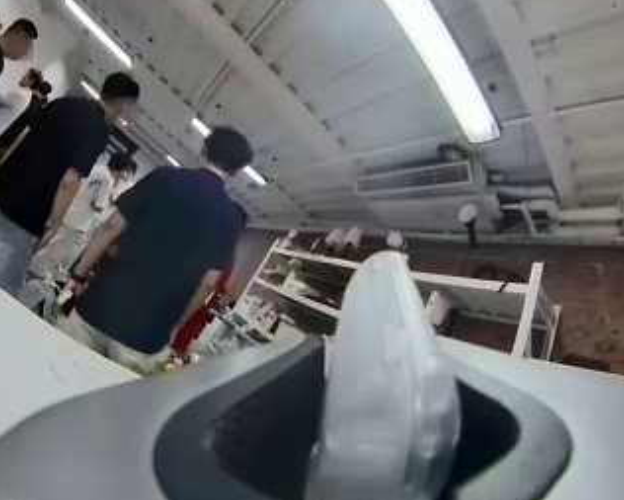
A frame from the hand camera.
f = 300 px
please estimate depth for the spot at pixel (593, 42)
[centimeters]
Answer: 87
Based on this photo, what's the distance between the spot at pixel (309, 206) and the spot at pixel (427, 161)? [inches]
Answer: 98
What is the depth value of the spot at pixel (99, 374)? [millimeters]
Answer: 866
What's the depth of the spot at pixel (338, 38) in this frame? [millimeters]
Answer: 1748
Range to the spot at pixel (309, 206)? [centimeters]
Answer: 467
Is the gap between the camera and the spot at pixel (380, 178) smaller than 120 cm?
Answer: No
